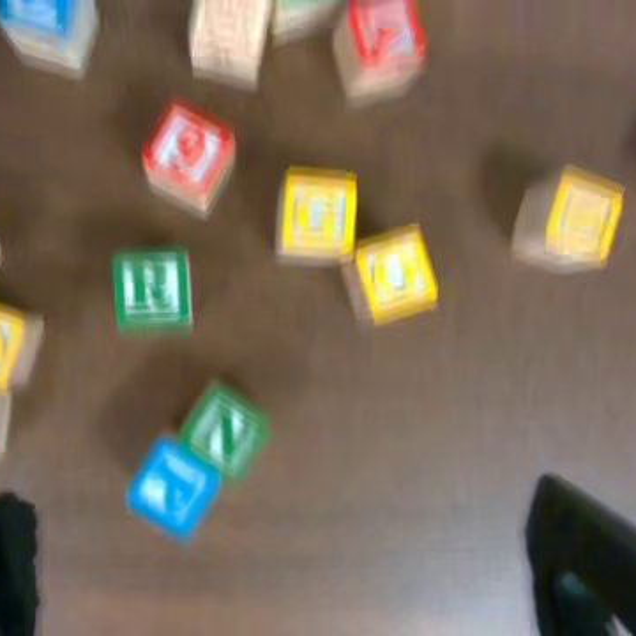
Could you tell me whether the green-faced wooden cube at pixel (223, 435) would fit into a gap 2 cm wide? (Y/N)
N
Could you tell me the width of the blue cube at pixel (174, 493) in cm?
approximately 3.2 cm
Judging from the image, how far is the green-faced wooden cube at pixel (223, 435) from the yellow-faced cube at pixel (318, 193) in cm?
approximately 11.0 cm
